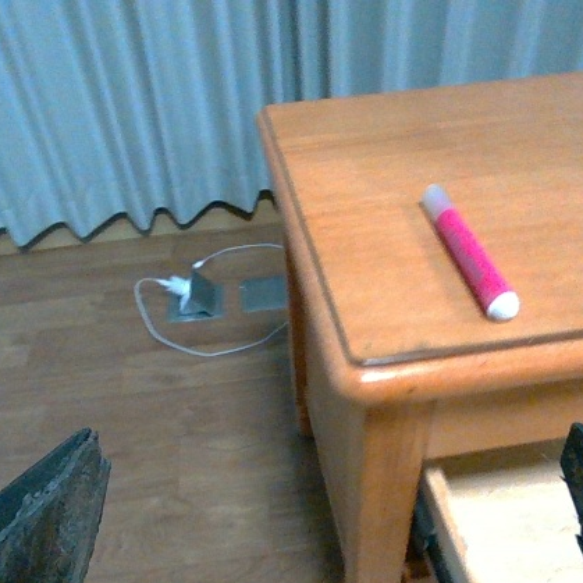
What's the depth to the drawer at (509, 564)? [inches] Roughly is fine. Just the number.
16
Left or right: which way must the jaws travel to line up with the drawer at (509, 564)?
right
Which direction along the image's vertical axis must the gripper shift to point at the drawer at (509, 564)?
down
